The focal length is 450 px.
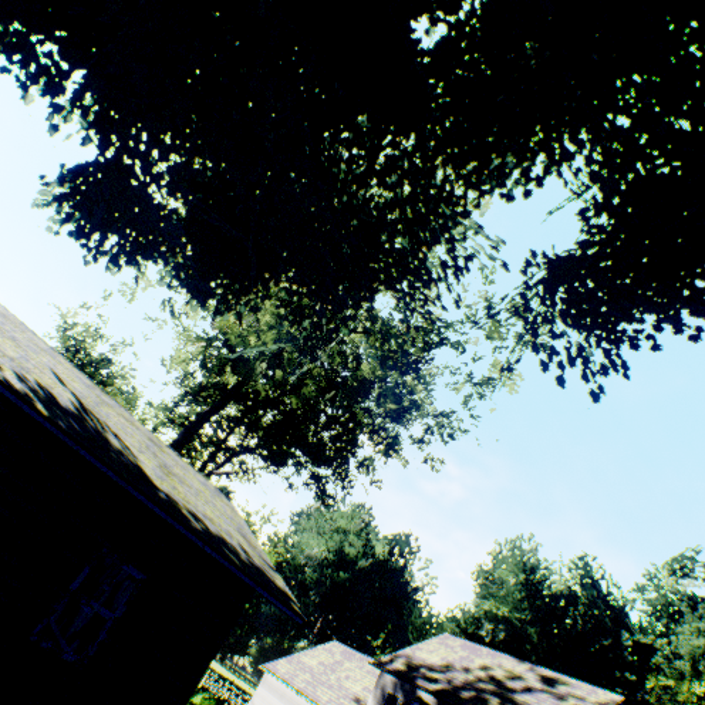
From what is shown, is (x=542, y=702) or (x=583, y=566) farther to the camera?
(x=583, y=566)

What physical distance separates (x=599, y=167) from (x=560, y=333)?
3.68 meters

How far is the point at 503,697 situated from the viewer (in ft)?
77.3

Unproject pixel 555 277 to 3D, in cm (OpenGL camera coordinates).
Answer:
(339, 125, -800)

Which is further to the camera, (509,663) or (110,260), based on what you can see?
(509,663)

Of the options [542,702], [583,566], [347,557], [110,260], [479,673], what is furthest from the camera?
[347,557]

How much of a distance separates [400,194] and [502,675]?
27.2 m

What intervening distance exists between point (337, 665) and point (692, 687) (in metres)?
39.1

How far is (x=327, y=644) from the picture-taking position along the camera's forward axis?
36454mm

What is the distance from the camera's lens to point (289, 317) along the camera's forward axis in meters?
15.5

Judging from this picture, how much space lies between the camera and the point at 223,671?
64786mm

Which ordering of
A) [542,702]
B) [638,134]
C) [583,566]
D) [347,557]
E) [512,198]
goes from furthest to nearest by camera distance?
1. [347,557]
2. [583,566]
3. [542,702]
4. [512,198]
5. [638,134]

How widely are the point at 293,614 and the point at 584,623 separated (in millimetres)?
65302

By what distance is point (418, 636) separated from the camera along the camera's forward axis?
57.2m

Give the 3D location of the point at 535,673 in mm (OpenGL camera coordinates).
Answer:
(10410, -18473, -26252)

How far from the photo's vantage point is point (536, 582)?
57.7m

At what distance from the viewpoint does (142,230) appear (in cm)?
823

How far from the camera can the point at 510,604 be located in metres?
52.9

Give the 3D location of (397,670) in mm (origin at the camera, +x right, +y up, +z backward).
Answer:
(2556, -18790, -26422)

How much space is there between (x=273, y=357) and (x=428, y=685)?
65.3 feet

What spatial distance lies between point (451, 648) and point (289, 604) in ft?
87.9

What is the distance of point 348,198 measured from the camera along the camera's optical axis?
1258cm

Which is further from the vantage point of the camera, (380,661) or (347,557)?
(347,557)
